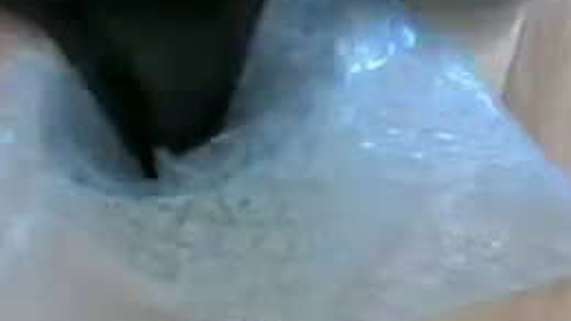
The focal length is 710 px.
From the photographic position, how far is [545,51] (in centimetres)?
31.7

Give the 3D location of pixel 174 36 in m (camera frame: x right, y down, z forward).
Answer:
(-0.024, -0.026, 0.151)

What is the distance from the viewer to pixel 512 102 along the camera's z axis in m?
0.30

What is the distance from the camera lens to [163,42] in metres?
0.15

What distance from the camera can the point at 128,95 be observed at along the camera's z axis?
0.573ft

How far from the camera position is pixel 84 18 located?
0.494 ft

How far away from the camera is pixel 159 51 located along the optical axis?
0.509 ft

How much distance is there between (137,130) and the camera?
0.18 m

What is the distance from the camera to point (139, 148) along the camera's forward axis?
181mm

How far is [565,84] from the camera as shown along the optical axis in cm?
30.3
